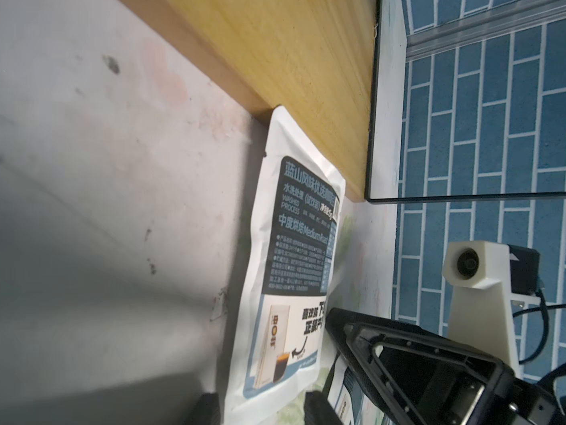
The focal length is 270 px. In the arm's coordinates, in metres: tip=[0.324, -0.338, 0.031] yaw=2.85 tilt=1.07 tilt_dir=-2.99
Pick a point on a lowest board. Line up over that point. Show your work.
Lowest board: pixel (300, 48)
Spot straight below the gripper: (235, 385)
Error right in the image ~ 0.038 m
Error up in the image ~ 0.127 m
Image right, in the arm's axes = (cos(yaw), sin(yaw)) = (cos(2.85), sin(2.85)) = (-0.958, 0.287)
Image up, in the arm's axes = (-sin(yaw), cos(yaw)) = (-0.287, -0.958)
Move = error right * image right + error up * image up = 0.038 * (-0.958, 0.287) + 0.127 * (-0.287, -0.958) = (-0.073, -0.111) m
Target = tip + move = (0.324, -0.338) + (-0.073, -0.111) = (0.251, -0.449) m
Distance to move = sqrt((-0.073)**2 + (-0.111)**2) = 0.133 m
Lined up before the move (within 0.02 m)? 0.133 >= 0.02, so no
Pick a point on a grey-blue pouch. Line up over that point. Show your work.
Grey-blue pouch: pixel (296, 256)
Spot straight below the gripper: (235, 385)
Error right in the image ~ 0.037 m
Error up in the image ~ 0.041 m
Image right, in the arm's axes = (cos(yaw), sin(yaw)) = (cos(2.85), sin(2.85)) = (-0.958, 0.287)
Image up, in the arm's axes = (-sin(yaw), cos(yaw)) = (-0.287, -0.958)
Move = error right * image right + error up * image up = 0.037 * (-0.958, 0.287) + 0.041 * (-0.287, -0.958) = (-0.047, -0.029) m
Target = tip + move = (0.324, -0.338) + (-0.047, -0.029) = (0.277, -0.367) m
Distance to move = sqrt((-0.047)**2 + (-0.029)**2) = 0.055 m
Lined up before the move (within 0.02 m)? 0.055 >= 0.02, so no
